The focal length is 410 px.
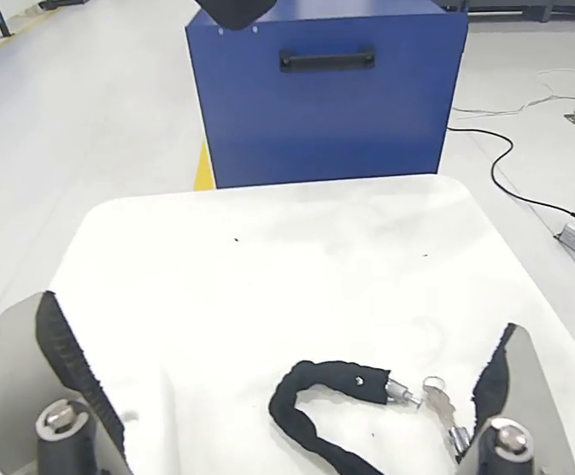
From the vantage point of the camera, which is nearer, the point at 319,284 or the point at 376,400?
the point at 376,400

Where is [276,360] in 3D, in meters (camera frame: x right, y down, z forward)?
(-0.012, 0.126, 0.409)

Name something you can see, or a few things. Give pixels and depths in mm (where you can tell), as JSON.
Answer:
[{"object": "key", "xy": [437, 407], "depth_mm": 352}, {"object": "chain lock", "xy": [297, 422]}]

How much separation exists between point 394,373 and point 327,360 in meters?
0.067

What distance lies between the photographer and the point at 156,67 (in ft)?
10.610

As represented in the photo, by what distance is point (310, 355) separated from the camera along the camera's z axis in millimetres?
412

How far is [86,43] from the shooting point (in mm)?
4019

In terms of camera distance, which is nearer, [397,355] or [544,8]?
[397,355]

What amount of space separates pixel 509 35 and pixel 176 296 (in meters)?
4.058

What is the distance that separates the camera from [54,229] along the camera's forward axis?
1698mm

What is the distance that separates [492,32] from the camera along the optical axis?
364.6cm

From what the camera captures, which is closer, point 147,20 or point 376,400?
point 376,400

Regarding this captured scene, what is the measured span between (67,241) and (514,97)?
2561mm

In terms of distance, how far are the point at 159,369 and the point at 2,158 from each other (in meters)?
2.396

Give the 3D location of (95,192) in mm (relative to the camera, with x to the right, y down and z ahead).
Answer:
(-872, -202, 1909)

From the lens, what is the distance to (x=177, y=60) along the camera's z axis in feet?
11.025

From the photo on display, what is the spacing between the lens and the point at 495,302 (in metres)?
0.454

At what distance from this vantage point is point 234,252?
0.557 meters
